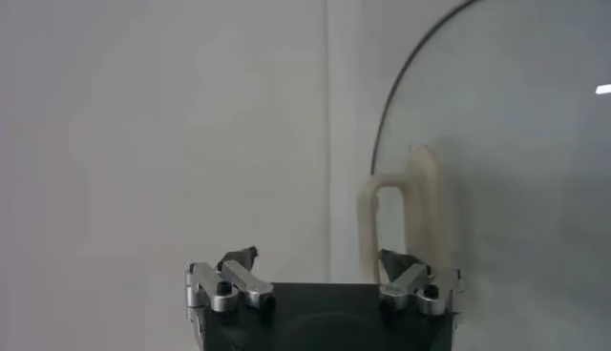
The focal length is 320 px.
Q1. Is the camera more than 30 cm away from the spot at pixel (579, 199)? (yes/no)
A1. No

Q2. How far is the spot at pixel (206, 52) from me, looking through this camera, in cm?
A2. I'd say 49.4 cm.

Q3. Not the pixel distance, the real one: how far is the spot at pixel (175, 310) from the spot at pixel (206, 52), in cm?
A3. It comes to 42.6 cm.

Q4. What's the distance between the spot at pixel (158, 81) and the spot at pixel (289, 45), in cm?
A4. 21.4 cm

